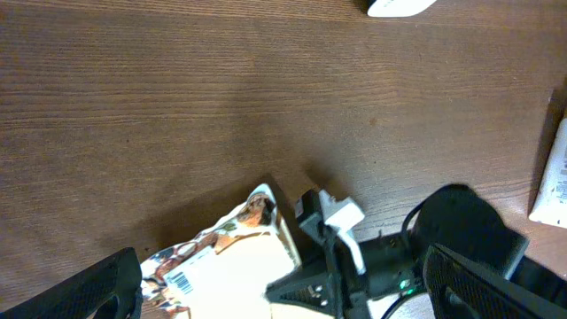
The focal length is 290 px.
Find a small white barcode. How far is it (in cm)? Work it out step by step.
Position in the image: (178, 279)
Edge pixels: (175, 274), (188, 293)
Span in pixels = sqrt((188 - 175)**2 + (293 - 274)**2) = 23 px
Actual span ~ 2.4 cm
Depth = focal length * actual span / span in pixels = 290 * 2.4 / 23 = 30.3 cm
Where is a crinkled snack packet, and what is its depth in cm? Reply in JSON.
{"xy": [207, 276], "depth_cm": 28.8}
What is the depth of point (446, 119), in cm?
41.6
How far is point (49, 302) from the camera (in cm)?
6.1
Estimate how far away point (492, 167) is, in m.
0.453
